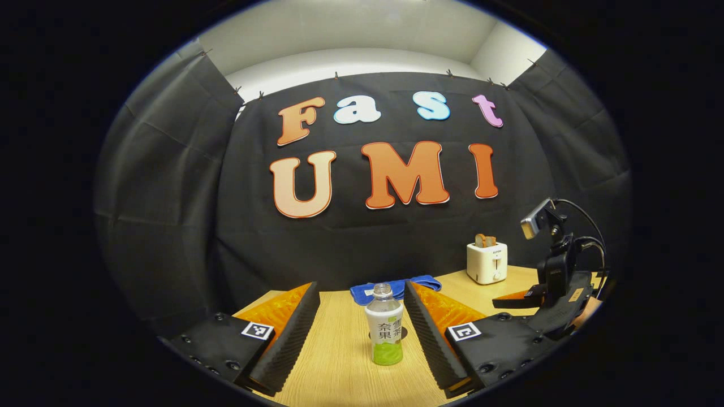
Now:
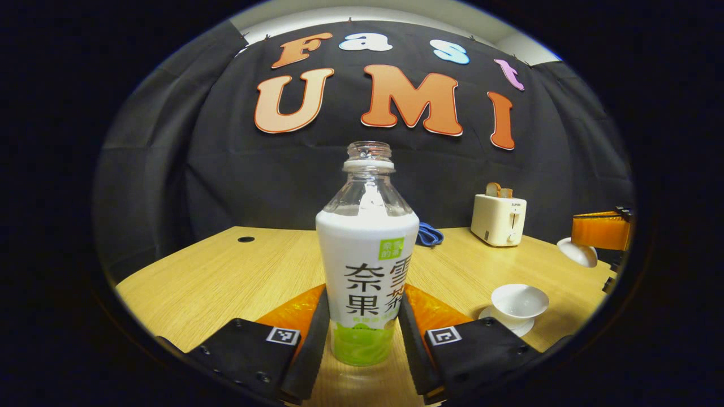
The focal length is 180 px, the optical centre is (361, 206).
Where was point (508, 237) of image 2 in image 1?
[493, 276]
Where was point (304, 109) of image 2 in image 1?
[318, 196]
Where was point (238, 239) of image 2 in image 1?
hidden
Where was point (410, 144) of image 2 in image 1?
[407, 219]
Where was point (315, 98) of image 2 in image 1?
[325, 185]
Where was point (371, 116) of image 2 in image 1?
[373, 199]
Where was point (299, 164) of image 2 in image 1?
[321, 243]
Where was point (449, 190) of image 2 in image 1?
[444, 245]
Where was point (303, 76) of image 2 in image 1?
[310, 159]
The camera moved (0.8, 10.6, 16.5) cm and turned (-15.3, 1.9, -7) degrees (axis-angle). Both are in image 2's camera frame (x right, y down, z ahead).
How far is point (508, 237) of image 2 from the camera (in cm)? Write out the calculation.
In image 1: (493, 276)
Lens distortion: too large to triangulate
Depth ≈ 38.2 cm
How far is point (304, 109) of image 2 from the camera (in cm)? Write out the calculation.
In image 1: (318, 196)
Lens distortion: too large to triangulate
Depth ≈ 48.0 cm
